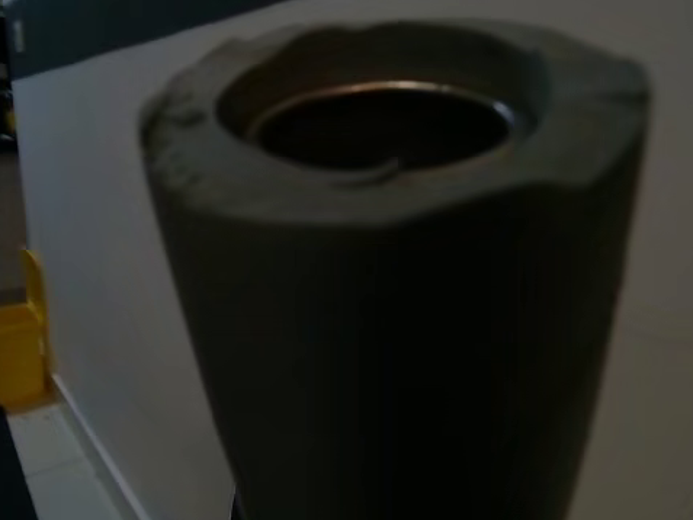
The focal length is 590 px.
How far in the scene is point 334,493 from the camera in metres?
0.08

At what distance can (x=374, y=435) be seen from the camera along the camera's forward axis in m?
0.08

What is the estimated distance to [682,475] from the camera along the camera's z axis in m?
0.34

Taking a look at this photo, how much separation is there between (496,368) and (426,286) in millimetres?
25

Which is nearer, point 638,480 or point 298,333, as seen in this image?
point 298,333

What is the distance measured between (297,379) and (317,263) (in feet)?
0.06

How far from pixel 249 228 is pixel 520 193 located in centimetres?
4.0

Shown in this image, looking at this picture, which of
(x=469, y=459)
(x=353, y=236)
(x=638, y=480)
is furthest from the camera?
(x=638, y=480)

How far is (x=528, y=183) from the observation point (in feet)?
0.31

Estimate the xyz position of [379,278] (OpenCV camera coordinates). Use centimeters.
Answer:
(0.4, 0.2, 6.9)

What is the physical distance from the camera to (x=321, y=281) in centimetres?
7.0

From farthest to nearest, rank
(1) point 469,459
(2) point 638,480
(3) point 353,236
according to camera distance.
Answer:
(2) point 638,480 > (1) point 469,459 > (3) point 353,236

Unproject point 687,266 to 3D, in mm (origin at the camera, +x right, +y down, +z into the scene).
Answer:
(176, 3, 319)

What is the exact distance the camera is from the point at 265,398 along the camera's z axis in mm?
81

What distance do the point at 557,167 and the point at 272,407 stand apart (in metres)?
0.09

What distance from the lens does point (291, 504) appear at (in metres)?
0.09

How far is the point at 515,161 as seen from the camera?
0.327 ft

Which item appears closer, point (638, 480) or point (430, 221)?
point (430, 221)

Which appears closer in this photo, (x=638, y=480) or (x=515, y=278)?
(x=515, y=278)

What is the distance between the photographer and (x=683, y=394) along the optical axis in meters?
0.33

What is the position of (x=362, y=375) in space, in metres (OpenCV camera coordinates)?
(0.002, 0.014, 0.075)
